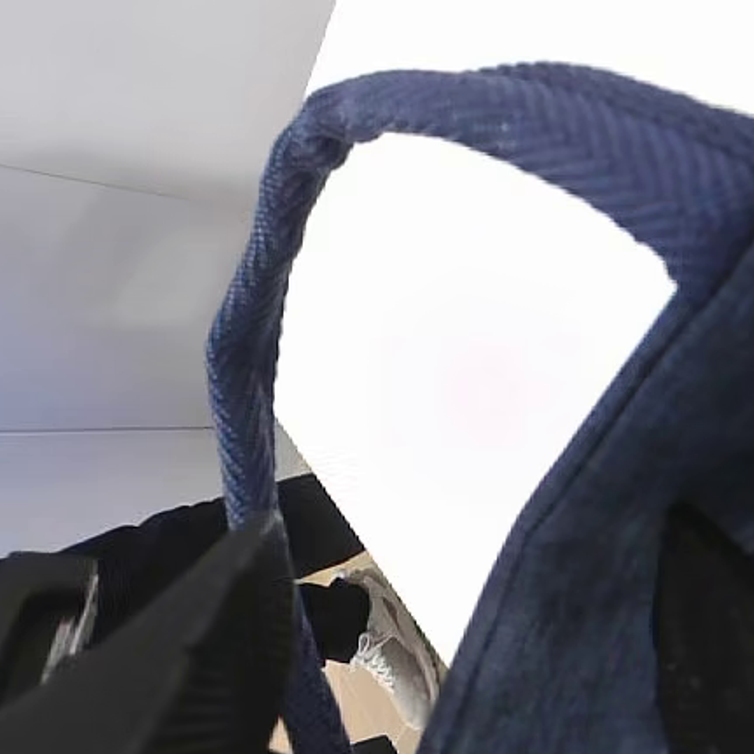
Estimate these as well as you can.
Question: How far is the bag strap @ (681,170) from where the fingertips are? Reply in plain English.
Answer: Right now, the bag strap @ (681,170) is 0.062 m from the gripper tips.

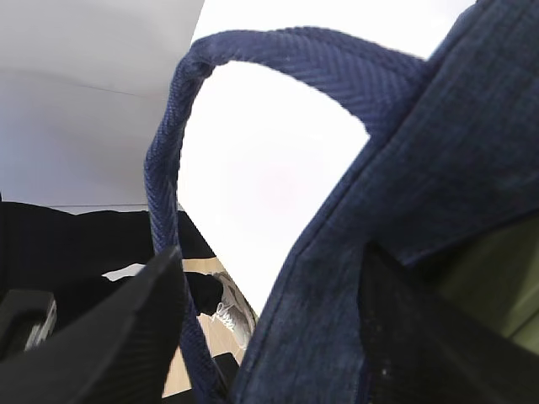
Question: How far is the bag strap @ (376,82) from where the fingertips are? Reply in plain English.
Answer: Right now, the bag strap @ (376,82) is 0.063 m from the gripper tips.

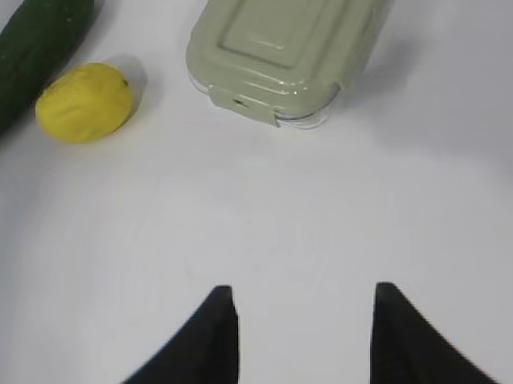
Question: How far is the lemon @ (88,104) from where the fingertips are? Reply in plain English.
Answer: Right now, the lemon @ (88,104) is 0.297 m from the gripper tips.

